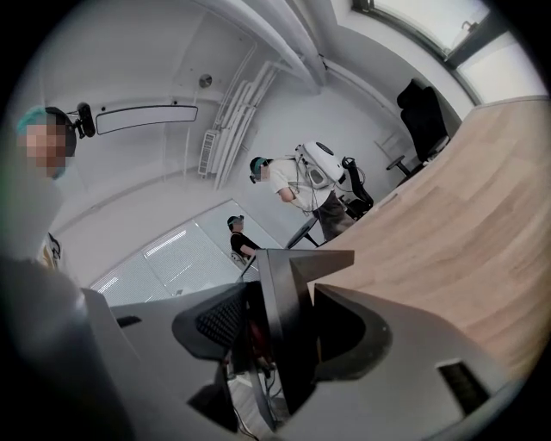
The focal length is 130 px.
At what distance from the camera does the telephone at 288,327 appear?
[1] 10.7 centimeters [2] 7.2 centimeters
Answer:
[2]
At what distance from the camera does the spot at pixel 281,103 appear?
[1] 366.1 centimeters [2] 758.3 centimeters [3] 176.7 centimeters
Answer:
[3]
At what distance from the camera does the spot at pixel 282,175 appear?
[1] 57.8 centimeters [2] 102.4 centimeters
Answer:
[2]
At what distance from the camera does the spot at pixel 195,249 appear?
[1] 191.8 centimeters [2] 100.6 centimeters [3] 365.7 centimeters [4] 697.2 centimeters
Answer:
[1]
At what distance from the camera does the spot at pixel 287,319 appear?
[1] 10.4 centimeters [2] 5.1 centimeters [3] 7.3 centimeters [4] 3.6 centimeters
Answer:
[3]
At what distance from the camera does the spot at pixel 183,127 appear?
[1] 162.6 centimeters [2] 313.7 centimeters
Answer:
[1]
